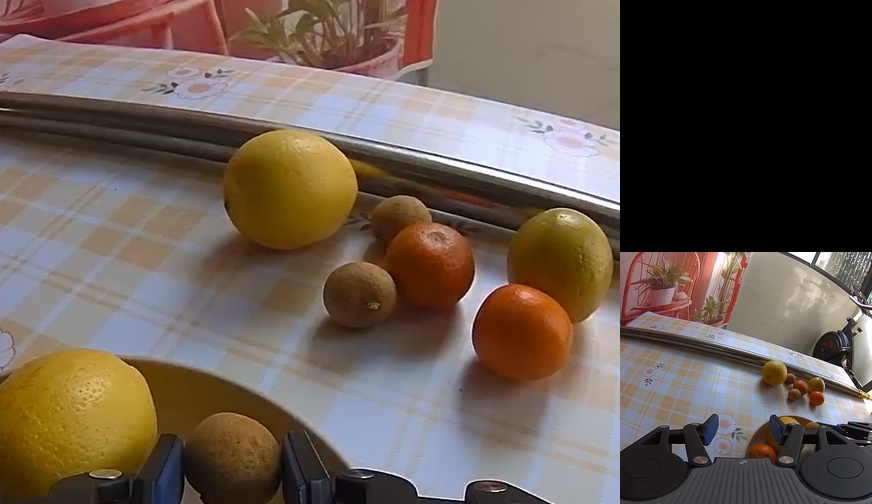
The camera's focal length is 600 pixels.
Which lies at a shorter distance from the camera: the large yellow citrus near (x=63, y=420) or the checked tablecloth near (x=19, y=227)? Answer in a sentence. The large yellow citrus is closest.
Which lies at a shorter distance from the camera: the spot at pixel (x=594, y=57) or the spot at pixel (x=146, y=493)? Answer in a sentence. The spot at pixel (x=146, y=493) is closest.
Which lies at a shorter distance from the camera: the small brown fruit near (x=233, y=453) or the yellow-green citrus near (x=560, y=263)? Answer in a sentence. The small brown fruit is closest.
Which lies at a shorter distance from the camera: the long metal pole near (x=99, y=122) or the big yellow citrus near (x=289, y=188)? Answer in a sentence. The big yellow citrus is closest.
